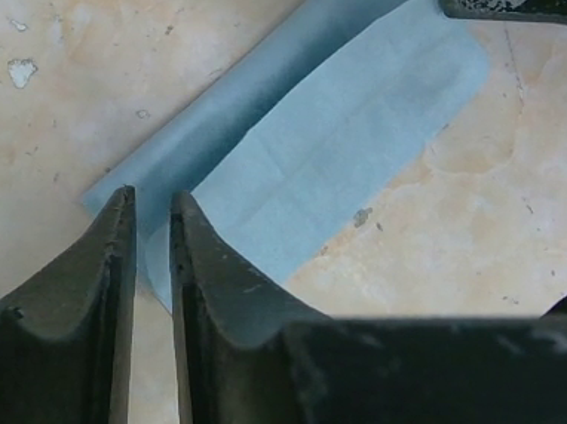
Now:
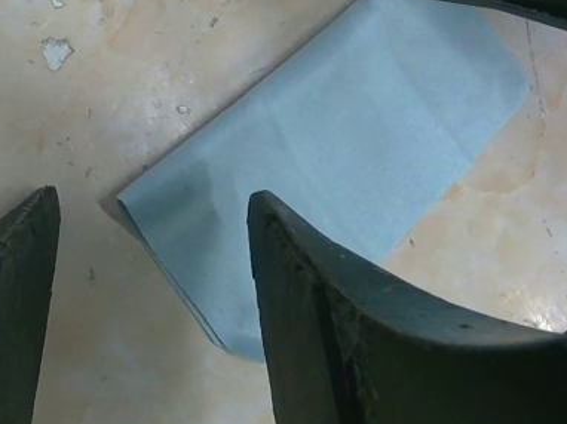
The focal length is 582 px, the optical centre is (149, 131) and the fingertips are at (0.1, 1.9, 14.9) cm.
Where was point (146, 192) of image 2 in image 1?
[108, 191]
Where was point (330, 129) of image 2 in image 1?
[283, 123]
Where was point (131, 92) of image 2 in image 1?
[92, 102]
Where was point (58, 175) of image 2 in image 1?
[29, 182]
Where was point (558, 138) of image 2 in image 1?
[539, 114]
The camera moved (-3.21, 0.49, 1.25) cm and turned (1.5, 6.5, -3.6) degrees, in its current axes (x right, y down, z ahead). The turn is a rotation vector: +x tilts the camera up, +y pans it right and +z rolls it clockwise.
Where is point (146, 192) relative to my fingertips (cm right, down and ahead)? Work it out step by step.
In image 1: (108, 191)
Lens distortion: small
Without the rotation = (108, 191) rotated by (-1.5, -6.5, 3.6) degrees = (36, 203)
Disparity in x = 36 − 146 = -110 px
Pixels from centre = 36 − 149 = -113 px
Depth = (focal length × move right − pixels from centre × move ahead) ÷ disparity = (582 × (-3.21) − (-113) × 1.25) ÷ (-110) = (-1868.22 − (-141.25)) ÷ (-110) = -1726.97 ÷ (-110) = 15.7 cm
Right of the camera = (x − centre x) × depth ÷ focal length = (146 − 149) × 15.7 ÷ 582 = -0.1 cm
Down from the camera = (y − centre y) × depth ÷ focal length = (192 − 131) × 15.7 ÷ 582 = 1.6 cm
Offset = (right, down, depth) − fingertips = (-0.1, 1.6, 15.7) − (0.1, 1.9, 14.9) = (-0.2, -0.3, 0.8) cm
Would closing now pinch that exact spot? maybe
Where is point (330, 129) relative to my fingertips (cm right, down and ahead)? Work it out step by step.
In image 1: (283, 123)
Lens distortion: small
Without the rotation = (283, 123) rotated by (-1.5, -6.5, 3.6) degrees = (215, 144)
Disparity in x = 215 − 330 = -115 px
Pixels from centre = 215 − 149 = 66 px
Depth = (focal length × move right − pixels from centre × move ahead) ÷ disparity = (582 × (-3.21) − 66 × 1.25) ÷ (-115) = (-1868.22 − 82.5) ÷ (-115) = -1950.72 ÷ (-115) = 17.0 cm
Right of the camera = (x − centre x) × depth ÷ focal length = (330 − 149) × 17.0 ÷ 582 = 5.3 cm
Down from the camera = (y − centre y) × depth ÷ focal length = (129 − 131) × 17.0 ÷ 582 = -0.1 cm
Offset = (right, down, depth) − fingertips = (5.3, -0.1, 17.0) − (0.1, 1.9, 14.9) = (5.2, -2.0, 2.1) cm
Would closing now pinch that exact spot? no
